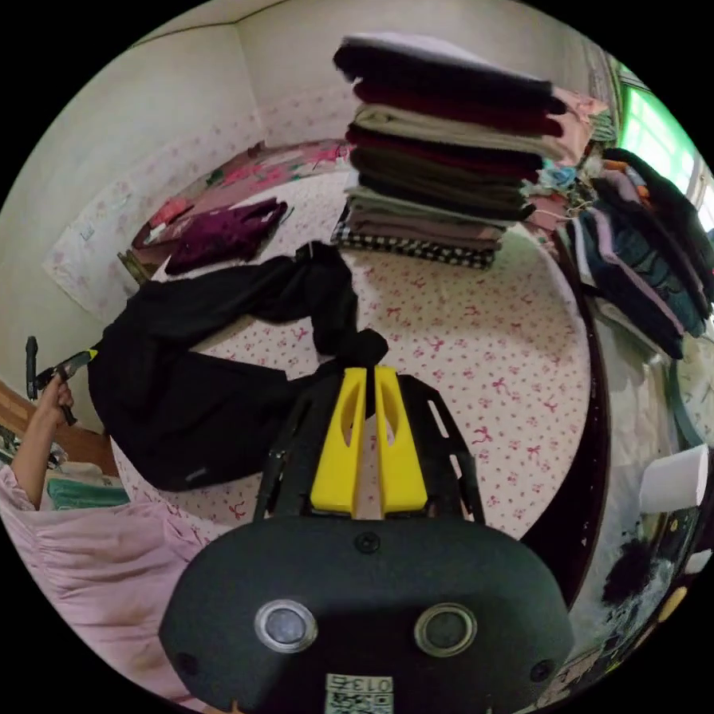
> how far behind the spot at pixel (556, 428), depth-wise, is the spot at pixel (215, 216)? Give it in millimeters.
377 mm
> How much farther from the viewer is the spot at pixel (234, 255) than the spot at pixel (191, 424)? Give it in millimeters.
220 mm
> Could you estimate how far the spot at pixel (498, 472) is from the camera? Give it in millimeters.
272 mm
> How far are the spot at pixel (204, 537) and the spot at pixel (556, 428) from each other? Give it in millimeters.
652 mm
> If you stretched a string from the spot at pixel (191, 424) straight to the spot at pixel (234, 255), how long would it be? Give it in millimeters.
482 mm
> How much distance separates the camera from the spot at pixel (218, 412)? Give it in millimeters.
361 mm
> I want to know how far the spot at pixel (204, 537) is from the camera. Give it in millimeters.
260 mm
